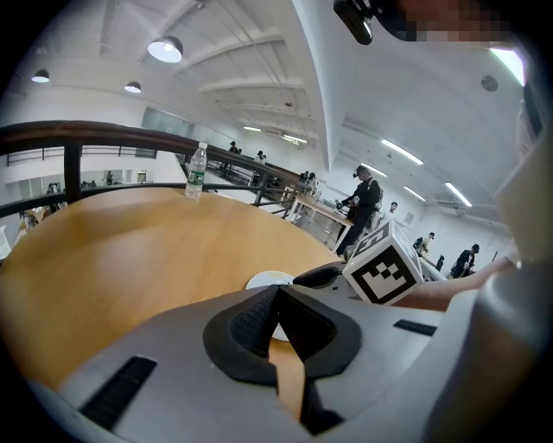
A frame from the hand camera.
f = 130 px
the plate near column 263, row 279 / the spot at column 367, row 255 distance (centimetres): 21.4
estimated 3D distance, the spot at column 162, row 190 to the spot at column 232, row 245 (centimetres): 41.9
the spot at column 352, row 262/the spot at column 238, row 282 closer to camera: spot at column 352, row 262
